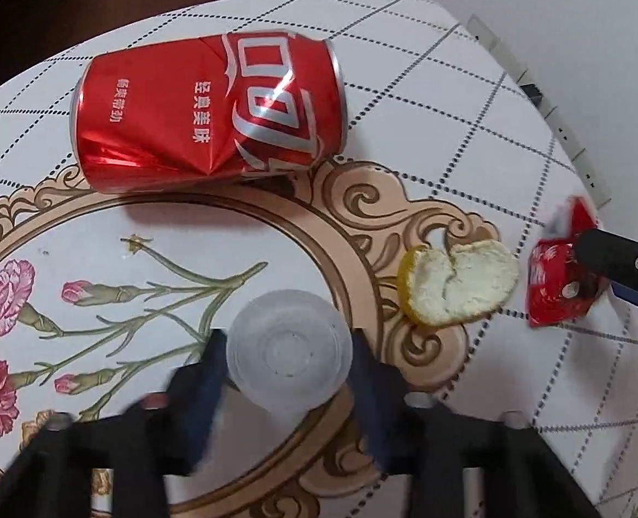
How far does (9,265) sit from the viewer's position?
0.400 ft

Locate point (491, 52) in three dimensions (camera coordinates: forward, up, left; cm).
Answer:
(50.5, 39.7, -35.1)

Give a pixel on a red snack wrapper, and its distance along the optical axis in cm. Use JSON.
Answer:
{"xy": [555, 280], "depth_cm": 14.0}

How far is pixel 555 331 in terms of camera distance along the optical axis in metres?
0.15

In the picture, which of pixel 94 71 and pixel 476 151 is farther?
pixel 476 151

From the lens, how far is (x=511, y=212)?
167mm

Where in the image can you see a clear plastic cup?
[288, 357]

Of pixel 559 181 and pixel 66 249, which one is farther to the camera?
pixel 559 181

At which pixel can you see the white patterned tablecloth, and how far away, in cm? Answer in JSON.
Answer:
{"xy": [475, 96], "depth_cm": 19.5}

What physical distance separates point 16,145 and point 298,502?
26.2 cm

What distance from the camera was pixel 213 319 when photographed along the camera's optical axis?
131mm

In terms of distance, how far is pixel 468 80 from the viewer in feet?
0.66

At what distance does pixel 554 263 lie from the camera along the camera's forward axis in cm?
14.1

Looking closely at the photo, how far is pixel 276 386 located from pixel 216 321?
4.1 cm

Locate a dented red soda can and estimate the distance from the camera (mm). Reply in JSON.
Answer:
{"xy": [210, 111], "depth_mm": 106}

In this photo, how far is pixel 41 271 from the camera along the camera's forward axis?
124 mm

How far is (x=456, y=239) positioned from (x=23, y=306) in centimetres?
22.0

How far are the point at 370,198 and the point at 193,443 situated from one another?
0.418 ft

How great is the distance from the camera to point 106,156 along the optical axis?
10.0cm

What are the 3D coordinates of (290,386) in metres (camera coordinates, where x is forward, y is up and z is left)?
(0.106, -0.043, 0.009)

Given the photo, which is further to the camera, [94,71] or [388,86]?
[388,86]
